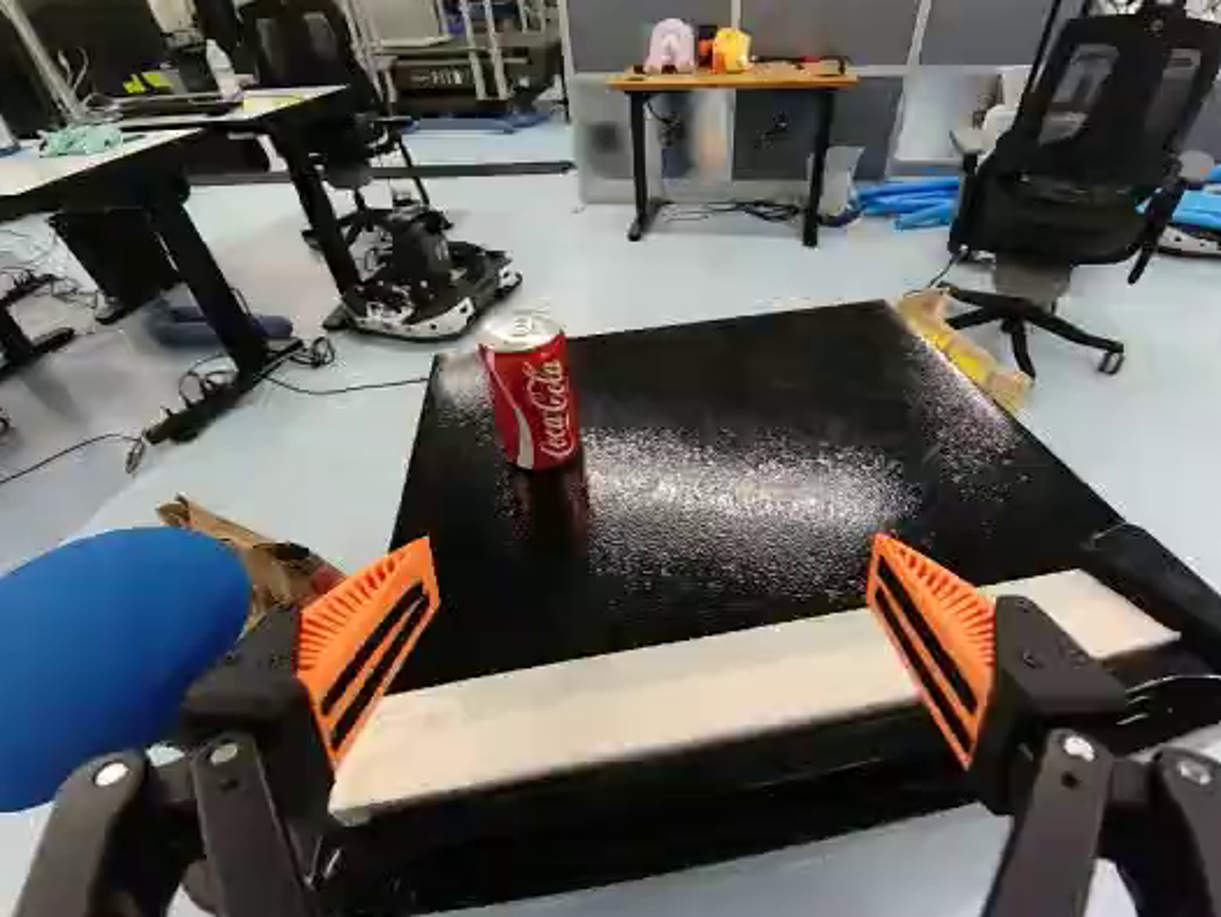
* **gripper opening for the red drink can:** 6 centimeters.
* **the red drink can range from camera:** 37 centimeters.
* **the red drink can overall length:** 11 centimeters.
